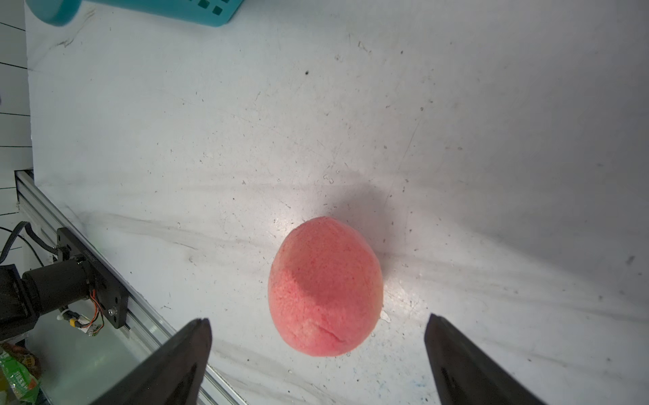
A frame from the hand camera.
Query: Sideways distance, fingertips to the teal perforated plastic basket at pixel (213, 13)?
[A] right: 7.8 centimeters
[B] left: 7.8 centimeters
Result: [B] left: 7.8 centimeters
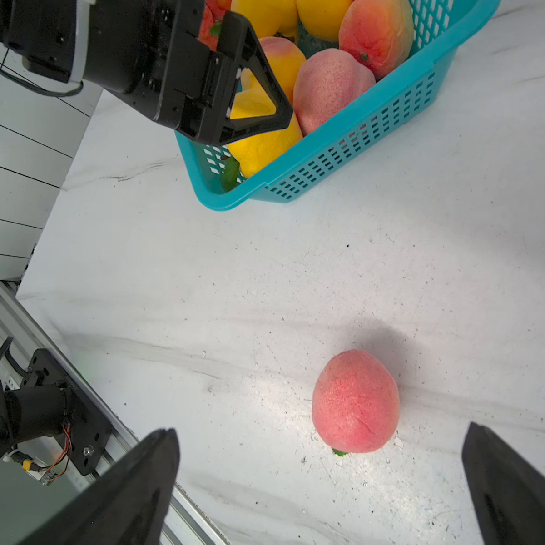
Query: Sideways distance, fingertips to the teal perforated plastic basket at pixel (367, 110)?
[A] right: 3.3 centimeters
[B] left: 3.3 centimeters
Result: [A] right: 3.3 centimeters
